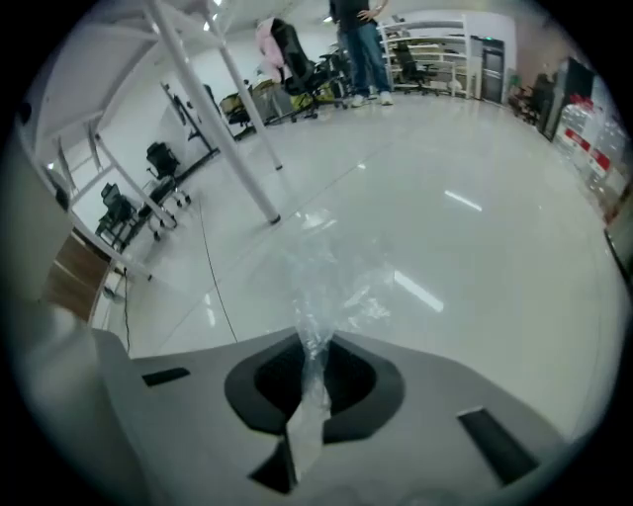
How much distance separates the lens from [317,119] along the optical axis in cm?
117.5

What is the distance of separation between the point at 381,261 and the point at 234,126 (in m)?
4.33

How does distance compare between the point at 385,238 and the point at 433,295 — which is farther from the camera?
the point at 385,238

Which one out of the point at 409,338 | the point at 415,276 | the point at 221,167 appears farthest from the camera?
the point at 221,167

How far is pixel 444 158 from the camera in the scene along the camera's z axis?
0.33 meters

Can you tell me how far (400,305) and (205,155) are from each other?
14.317ft

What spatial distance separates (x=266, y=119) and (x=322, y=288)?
452.4cm

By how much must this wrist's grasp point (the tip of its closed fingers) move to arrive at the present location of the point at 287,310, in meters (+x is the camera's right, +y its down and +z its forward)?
(-0.042, 0.042, 0.120)

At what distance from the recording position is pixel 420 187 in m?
0.29

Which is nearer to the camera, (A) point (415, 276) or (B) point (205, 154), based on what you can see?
(A) point (415, 276)

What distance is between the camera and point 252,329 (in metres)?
0.22

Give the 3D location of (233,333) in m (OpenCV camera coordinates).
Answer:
(-0.149, 0.145, 0.225)

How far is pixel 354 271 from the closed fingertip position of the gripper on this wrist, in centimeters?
14.5

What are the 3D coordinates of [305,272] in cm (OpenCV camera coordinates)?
(-2.3, 3.6, 25.7)

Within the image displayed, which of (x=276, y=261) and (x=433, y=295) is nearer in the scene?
(x=433, y=295)

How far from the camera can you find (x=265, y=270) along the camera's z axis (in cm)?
28.2

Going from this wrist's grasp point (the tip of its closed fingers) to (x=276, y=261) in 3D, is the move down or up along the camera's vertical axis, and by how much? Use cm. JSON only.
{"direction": "up", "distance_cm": 3.4}

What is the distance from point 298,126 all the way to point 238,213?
1308 millimetres

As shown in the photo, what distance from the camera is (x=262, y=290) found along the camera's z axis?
26.0 cm

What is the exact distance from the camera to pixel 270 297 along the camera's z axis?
0.809 ft

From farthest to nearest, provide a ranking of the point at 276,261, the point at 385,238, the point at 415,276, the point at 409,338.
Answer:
the point at 276,261, the point at 385,238, the point at 415,276, the point at 409,338

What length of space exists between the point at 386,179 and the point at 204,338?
543 millimetres

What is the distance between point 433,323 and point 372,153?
0.50 metres

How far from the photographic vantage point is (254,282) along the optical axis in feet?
0.90

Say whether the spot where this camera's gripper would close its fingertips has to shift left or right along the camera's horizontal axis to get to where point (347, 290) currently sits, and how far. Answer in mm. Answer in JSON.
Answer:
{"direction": "right", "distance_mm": 52}

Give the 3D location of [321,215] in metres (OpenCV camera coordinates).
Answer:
(0.008, -0.078, 0.321)

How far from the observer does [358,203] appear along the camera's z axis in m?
0.31
